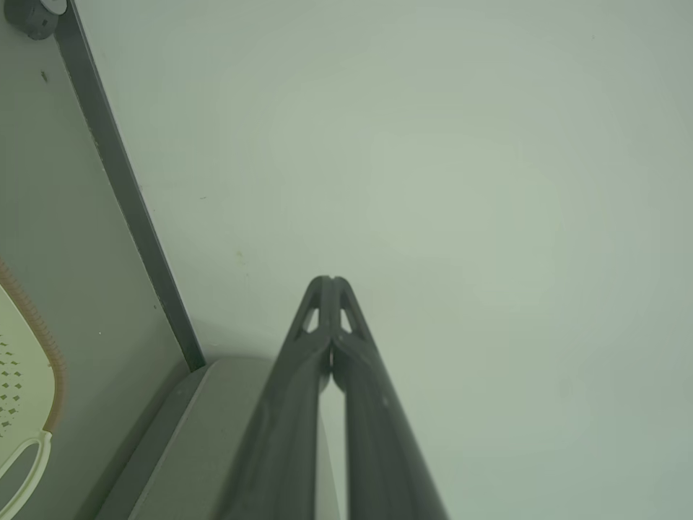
The camera is separated from the point at 619,227 by 22 inches.
The actual distance between the point at 333,249 and the point at 452,125 is close to 11 inches.
Of the point at 178,267 and the point at 663,42, the lower depth value goes to the point at 663,42.
